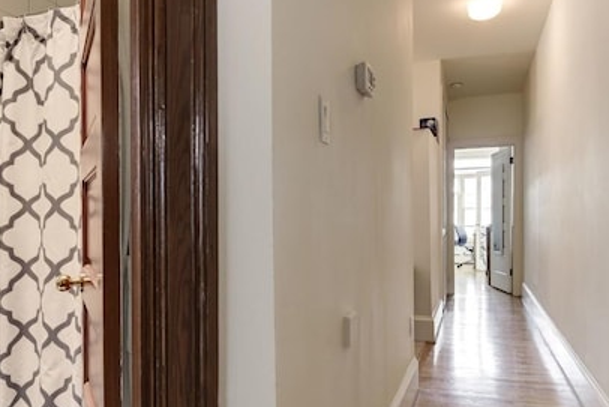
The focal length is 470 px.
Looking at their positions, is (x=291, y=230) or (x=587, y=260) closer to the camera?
(x=291, y=230)

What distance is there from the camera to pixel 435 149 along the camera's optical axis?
4730mm

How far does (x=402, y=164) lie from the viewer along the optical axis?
2583 millimetres

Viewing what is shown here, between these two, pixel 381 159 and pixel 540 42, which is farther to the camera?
pixel 540 42

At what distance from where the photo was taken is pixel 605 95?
7.84 feet

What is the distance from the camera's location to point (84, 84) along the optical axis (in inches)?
53.4

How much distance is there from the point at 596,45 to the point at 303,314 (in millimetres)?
2404

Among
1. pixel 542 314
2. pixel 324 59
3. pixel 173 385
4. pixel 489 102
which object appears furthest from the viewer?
pixel 489 102

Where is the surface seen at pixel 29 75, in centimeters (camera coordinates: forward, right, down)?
(188, -110, -50)

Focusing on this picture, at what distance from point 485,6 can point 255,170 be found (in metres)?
3.57

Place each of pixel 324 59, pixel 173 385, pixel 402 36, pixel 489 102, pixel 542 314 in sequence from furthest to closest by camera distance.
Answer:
pixel 489 102 → pixel 542 314 → pixel 402 36 → pixel 324 59 → pixel 173 385

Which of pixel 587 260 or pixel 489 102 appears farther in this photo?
pixel 489 102

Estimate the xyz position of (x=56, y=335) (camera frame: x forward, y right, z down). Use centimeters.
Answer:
(174, -95, 50)

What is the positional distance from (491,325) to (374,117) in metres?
3.50

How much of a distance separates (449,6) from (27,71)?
3265 millimetres

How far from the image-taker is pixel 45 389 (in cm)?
174

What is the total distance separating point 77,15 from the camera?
1836mm

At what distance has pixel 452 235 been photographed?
22.9ft

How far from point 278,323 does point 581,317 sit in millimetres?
2635

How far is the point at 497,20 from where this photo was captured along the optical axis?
424 cm

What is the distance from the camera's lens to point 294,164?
1.04 m

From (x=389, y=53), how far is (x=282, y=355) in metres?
1.67

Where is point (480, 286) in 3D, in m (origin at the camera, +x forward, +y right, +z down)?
(7.55, 2.77, 1.32)
